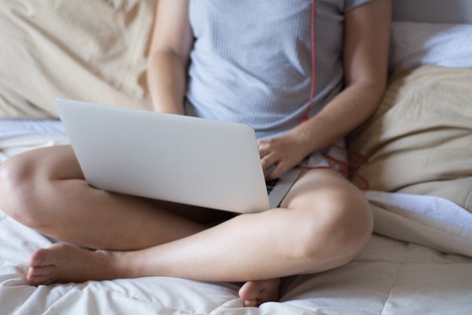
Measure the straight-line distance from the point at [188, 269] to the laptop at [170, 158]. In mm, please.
195 mm

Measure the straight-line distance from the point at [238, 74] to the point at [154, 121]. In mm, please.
410 mm

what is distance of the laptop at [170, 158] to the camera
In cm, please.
134.3 cm

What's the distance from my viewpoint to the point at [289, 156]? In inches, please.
59.2 in

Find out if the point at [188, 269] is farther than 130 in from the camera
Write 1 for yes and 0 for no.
0

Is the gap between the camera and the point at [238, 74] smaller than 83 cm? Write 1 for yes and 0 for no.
0

